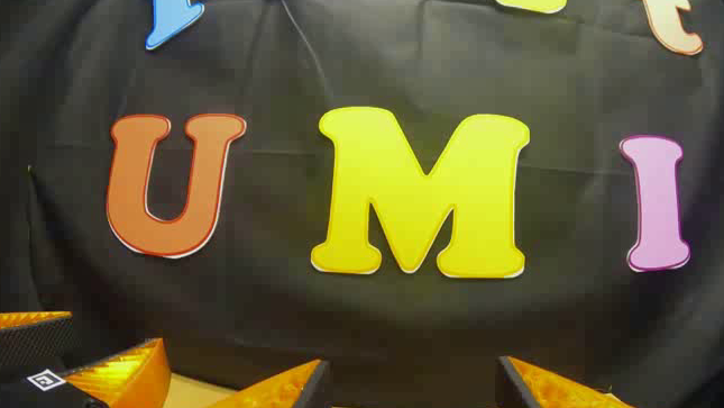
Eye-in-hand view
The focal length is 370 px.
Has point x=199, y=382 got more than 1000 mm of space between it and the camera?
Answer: No.
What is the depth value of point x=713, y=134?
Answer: ~515 mm.
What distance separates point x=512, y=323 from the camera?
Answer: ~562 mm.
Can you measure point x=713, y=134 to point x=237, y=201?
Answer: ~1019 mm.
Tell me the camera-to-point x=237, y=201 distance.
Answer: ~591 mm.
